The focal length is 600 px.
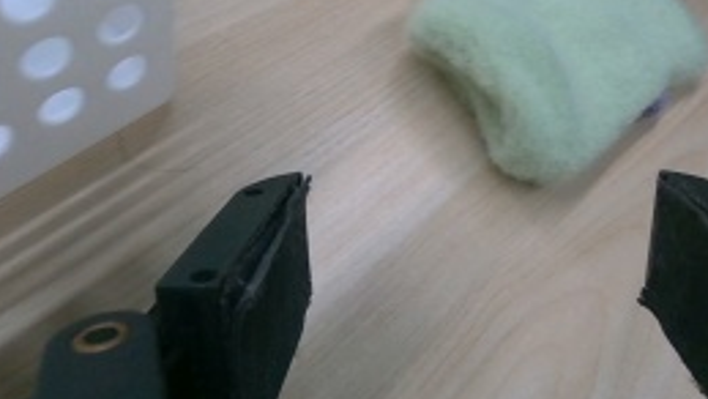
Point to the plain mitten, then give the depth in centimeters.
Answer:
(559, 47), 16.9 centimeters

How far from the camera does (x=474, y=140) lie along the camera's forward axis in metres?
0.17

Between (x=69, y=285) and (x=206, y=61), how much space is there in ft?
0.23

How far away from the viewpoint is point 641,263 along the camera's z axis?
16.3 centimetres

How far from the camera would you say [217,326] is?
0.230 feet

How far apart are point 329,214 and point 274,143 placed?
0.03 meters

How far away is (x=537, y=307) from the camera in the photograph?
150 millimetres

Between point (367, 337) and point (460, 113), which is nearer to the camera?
point (367, 337)

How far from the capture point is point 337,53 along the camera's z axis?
18.0cm

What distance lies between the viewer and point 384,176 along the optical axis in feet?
0.53

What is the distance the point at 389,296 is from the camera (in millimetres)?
145

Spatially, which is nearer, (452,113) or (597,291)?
(597,291)

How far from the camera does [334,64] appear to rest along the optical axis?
6.98 inches

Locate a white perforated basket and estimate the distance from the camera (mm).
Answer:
[6,17], 101 mm

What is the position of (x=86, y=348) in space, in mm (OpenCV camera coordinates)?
(-29, 16, 69)

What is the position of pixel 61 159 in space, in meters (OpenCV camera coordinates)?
(-0.065, -0.009, 0.143)

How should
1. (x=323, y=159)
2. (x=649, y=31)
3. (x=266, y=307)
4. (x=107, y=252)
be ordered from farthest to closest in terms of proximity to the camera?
1. (x=649, y=31)
2. (x=323, y=159)
3. (x=107, y=252)
4. (x=266, y=307)

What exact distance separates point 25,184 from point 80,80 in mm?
32

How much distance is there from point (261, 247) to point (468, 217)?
3.52 inches
